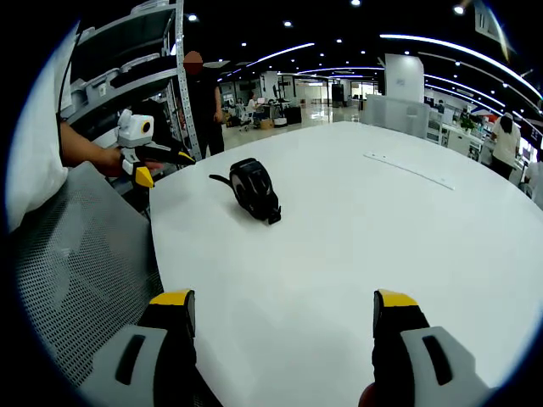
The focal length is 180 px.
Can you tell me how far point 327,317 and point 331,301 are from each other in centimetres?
1.9

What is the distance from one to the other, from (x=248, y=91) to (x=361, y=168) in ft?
21.42

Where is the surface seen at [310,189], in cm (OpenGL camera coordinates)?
(6.2, 3.7, -35.2)

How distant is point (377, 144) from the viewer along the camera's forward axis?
587 mm

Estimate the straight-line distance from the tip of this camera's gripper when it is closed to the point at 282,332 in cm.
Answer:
6.1

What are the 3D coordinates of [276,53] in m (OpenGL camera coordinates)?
(-0.080, 5.100, -4.333)

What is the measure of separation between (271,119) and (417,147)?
4387 mm

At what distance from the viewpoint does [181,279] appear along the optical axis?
0.661ft

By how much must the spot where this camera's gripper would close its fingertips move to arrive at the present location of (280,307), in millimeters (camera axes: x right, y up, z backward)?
(-2, -42, -42)

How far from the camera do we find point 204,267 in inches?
8.54

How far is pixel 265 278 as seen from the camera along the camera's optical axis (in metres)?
0.20

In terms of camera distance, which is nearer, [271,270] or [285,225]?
[271,270]

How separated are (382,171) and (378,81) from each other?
6303 millimetres

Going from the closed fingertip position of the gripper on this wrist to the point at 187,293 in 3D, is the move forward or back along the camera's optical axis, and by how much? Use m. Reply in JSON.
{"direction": "back", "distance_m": 0.029}

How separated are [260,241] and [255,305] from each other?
0.10 meters

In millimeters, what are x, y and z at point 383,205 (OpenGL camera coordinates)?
(189, 4, -285)

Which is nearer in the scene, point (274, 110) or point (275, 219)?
point (275, 219)

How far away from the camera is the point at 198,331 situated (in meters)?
0.14

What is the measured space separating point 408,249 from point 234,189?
0.29 meters

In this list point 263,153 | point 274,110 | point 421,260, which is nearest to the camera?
point 421,260

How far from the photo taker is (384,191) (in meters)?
0.32

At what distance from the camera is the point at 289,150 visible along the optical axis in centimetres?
56.5

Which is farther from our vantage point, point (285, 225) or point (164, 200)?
point (164, 200)

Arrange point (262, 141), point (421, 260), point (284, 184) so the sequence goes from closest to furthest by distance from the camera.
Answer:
point (421, 260) → point (284, 184) → point (262, 141)

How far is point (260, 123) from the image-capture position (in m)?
4.42

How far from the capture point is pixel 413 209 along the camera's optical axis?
26.4 cm

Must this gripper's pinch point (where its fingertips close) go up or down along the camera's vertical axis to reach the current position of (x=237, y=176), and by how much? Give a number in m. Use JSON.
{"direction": "up", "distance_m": 0.110}
